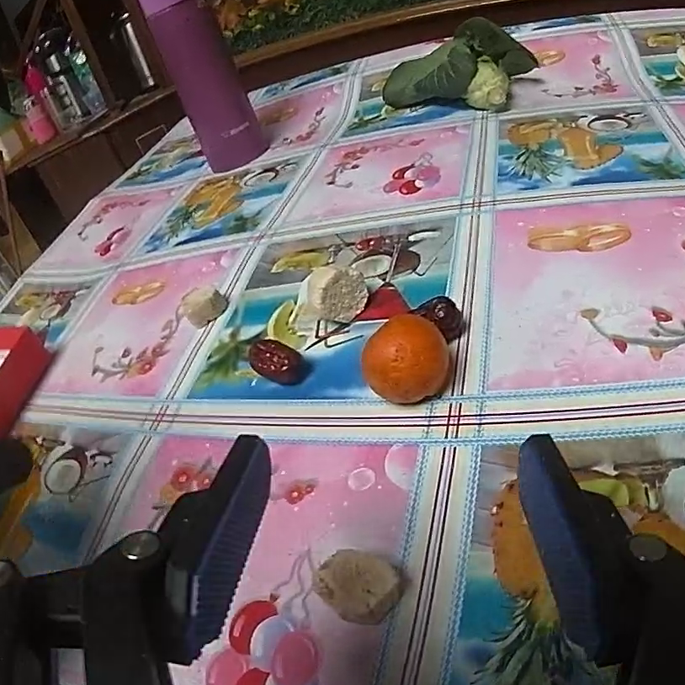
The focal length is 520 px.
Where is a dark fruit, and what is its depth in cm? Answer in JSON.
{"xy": [273, 359], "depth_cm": 22.1}
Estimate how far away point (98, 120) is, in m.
1.35
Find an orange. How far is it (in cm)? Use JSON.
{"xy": [404, 359], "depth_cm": 18.2}
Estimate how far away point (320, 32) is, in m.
1.18
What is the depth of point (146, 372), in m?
0.26
